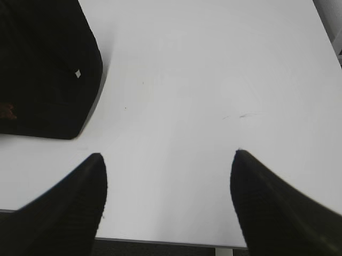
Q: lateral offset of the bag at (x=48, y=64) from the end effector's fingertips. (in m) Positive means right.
-0.142
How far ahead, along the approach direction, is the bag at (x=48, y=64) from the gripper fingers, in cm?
22.2
